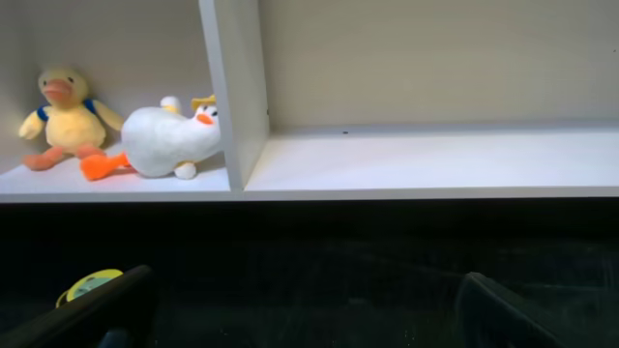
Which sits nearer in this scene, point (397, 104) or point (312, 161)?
point (312, 161)

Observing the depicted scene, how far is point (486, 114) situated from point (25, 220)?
26.82 inches

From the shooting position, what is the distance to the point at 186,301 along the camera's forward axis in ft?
1.00

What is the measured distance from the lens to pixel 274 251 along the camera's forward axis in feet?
1.17

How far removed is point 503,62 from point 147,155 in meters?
0.46

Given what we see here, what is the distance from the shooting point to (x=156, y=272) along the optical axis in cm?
34.2

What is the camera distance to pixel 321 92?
44.7 cm

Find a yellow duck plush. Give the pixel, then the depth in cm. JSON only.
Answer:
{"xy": [64, 115], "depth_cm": 39.7}

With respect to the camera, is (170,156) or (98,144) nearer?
(170,156)

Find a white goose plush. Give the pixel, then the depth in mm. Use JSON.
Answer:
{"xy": [169, 140], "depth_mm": 320}

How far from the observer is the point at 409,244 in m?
0.35

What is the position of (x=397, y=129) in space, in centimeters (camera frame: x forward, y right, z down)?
(45.5, 13.0, -6.9)

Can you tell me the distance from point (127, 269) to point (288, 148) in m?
0.23

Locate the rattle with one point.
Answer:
(88, 284)

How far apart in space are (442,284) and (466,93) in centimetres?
28.1

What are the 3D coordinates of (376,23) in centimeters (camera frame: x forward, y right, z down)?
(40.7, 8.9, -19.8)

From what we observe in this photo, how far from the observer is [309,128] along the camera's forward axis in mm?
471

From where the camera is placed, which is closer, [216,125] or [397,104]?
[216,125]

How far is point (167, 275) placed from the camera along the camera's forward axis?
33.5 centimetres

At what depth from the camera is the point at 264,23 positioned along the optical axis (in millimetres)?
408
